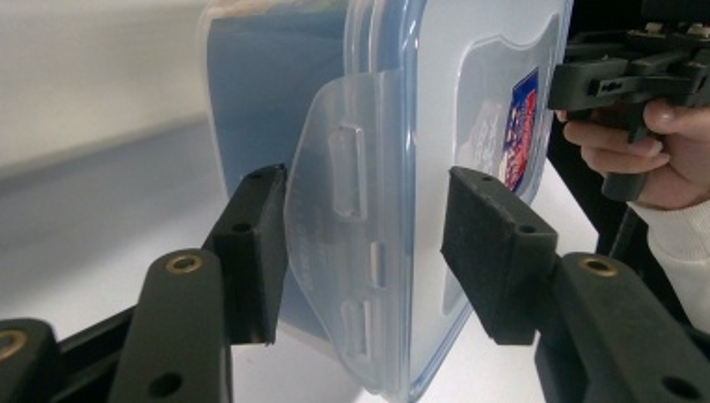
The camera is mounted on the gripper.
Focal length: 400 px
The distance between the lens and the box at pixel x=431, y=97 is 11.0 cm.
The distance between the lens and the spot at x=608, y=288 is 6.8 cm.
In this image, the depth of the spot at x=13, y=60 is roughly 14.2 cm.
The camera is separated from the spot at x=12, y=43 by 14.4 cm.
Looking through the camera, the spot at x=41, y=165 is about 14.2 cm away.
The front-to-back separation from the spot at x=410, y=83 back to the spot at x=627, y=73 is 12.5 cm.
